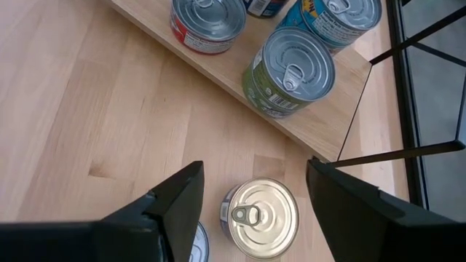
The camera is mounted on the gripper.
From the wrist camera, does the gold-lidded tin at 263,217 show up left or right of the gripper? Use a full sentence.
With the gripper as reference, the gold-lidded tin at 263,217 sits to the right.
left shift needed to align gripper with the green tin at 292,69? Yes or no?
no
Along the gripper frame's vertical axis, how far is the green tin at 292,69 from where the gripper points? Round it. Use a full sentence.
The up/down offset of the green tin at 292,69 from the tool axis, in the tool frame, is 3 cm up.
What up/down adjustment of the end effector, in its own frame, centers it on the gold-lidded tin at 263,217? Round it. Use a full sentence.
The TCP, moving up or down in the gripper frame to center on the gold-lidded tin at 263,217, needs to go 12 cm down.
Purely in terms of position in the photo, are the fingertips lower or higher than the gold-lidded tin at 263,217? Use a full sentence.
The fingertips are higher in the photo.
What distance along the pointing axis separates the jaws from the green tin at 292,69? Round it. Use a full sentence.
Counting only the direction the gripper points, the green tin at 292,69 is ahead of the jaw tips by 16 cm.
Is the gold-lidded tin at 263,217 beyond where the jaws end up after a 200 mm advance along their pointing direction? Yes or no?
no
